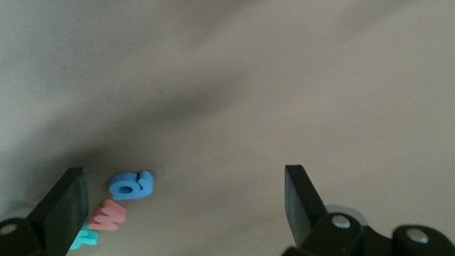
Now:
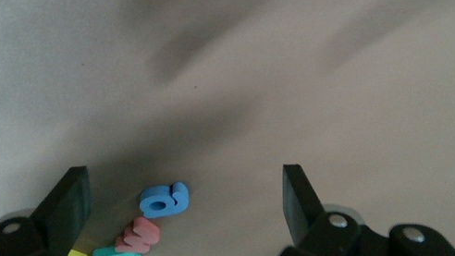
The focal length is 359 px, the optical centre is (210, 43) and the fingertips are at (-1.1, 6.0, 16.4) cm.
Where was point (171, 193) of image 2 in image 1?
[138, 180]
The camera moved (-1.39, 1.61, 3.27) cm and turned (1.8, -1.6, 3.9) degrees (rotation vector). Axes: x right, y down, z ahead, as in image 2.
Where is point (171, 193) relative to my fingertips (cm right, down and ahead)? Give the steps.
Same point in image 1: (138, 180)
Lens distortion: small
Corrected for the turn = (138, 180) rotated by (-1.8, 1.6, -3.9) degrees = (157, 197)
Disparity in x = 157 − 171 = -14 px
Pixels from centre = 157 − 210 = -53 px
Depth = (focal length × move right − pixels from centre × move ahead) ÷ disparity = (359 × (-1.39) − (-53) × 3.27) ÷ (-14) = (-499.01 − (-173.31)) ÷ (-14) = -325.7 ÷ (-14) = 23.3 cm
Right of the camera ≈ -2.5 cm
Down from the camera ≈ 9.9 cm
From the fingertips = (right, down, depth) − fingertips = (-2.5, 9.9, 23.3) − (-1.1, 6.0, 16.4) = (-1.4, 3.9, 6.9) cm
Between the fingers? no
